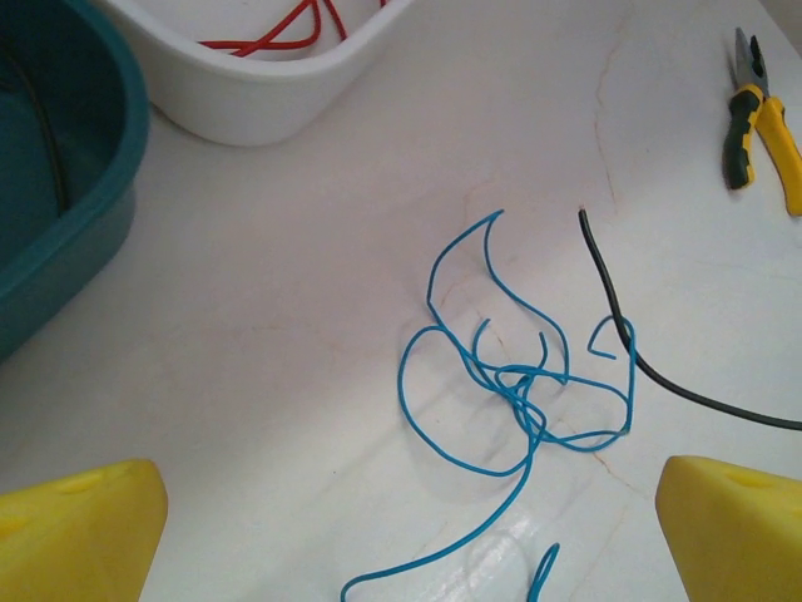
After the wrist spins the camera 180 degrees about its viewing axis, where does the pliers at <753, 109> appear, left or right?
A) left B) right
A
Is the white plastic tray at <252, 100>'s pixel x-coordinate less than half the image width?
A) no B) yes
B
